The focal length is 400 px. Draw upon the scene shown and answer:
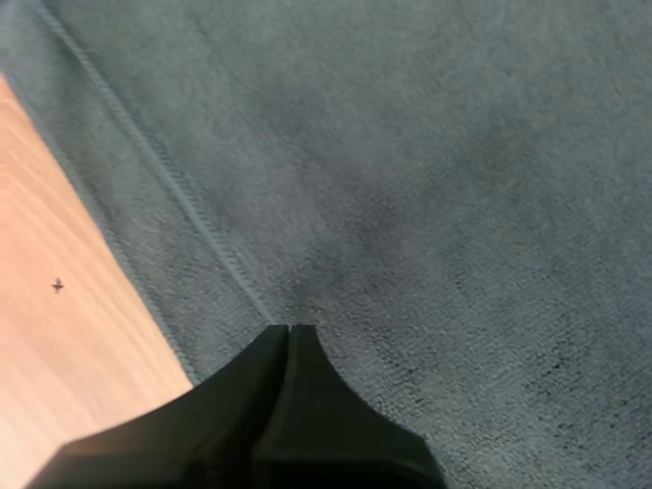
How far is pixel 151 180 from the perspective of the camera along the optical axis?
0.153 metres

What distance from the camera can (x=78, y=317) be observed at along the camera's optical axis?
150 millimetres

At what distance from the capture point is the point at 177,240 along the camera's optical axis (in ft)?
0.498

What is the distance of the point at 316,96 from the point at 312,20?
0.031m

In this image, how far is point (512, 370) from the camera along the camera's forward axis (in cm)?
14.7

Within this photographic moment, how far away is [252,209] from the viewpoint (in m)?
0.152

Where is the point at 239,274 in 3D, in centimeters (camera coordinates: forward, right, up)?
(15.1, -3.6, -1.2)

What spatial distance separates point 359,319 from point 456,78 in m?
0.101

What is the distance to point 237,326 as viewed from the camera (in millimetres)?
150

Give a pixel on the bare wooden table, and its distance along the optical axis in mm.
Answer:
(71, 307), 150 mm

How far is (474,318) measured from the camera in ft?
0.489

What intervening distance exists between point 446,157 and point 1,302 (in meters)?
0.177

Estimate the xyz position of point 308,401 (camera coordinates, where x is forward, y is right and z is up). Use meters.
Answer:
(0.072, -0.005, -0.029)

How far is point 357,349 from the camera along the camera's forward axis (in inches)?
5.90

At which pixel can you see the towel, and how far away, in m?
(428, 204), 0.152 m
